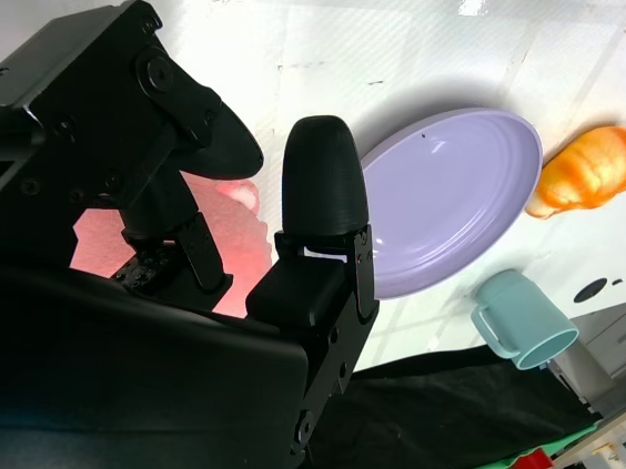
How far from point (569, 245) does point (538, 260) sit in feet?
0.141

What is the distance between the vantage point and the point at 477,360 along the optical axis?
1008 millimetres

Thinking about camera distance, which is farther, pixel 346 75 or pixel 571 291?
pixel 571 291

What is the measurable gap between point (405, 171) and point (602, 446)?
2.362 meters

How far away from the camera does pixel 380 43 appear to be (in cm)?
25.3

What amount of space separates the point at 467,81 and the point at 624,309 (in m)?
1.904

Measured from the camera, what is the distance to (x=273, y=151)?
276 millimetres

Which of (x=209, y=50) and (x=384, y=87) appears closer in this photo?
(x=209, y=50)

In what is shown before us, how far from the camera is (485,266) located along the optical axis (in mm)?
485

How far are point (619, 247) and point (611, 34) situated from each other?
0.383m

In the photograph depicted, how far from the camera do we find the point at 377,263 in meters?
0.391

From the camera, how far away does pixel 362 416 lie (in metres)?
0.835

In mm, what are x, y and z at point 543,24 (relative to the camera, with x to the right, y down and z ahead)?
(150, -137, 284)

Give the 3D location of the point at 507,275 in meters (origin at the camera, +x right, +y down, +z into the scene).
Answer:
(0.228, 0.048, 0.506)

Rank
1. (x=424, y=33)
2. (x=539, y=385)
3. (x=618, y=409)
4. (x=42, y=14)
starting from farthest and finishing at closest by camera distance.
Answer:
1. (x=618, y=409)
2. (x=539, y=385)
3. (x=424, y=33)
4. (x=42, y=14)

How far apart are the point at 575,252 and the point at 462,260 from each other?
0.227m

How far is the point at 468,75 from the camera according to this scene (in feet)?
0.953

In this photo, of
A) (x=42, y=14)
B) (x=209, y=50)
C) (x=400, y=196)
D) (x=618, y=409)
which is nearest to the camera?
(x=42, y=14)

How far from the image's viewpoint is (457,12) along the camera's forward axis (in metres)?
0.257

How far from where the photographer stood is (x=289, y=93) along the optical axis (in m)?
0.253

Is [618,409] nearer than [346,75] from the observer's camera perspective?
No

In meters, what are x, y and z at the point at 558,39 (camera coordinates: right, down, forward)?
(0.168, -0.133, 0.298)

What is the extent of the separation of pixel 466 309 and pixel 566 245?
0.142 metres
